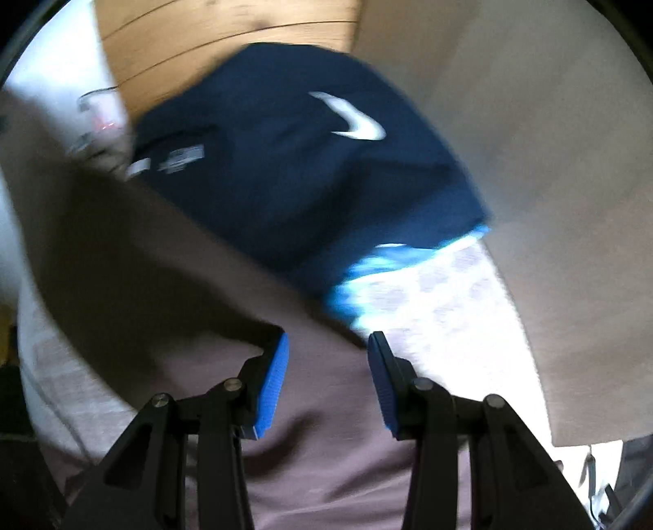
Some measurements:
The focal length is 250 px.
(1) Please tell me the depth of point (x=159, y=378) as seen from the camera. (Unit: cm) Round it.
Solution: ~12 centimeters
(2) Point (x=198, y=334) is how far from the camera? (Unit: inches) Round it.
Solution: ~5 inches
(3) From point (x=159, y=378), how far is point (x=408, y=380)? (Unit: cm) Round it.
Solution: ~14 centimeters
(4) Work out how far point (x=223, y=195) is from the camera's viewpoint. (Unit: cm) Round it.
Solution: ~14 centimeters
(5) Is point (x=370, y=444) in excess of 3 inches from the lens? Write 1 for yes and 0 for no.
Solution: 1
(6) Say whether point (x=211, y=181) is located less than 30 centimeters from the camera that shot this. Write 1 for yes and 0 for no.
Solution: 1
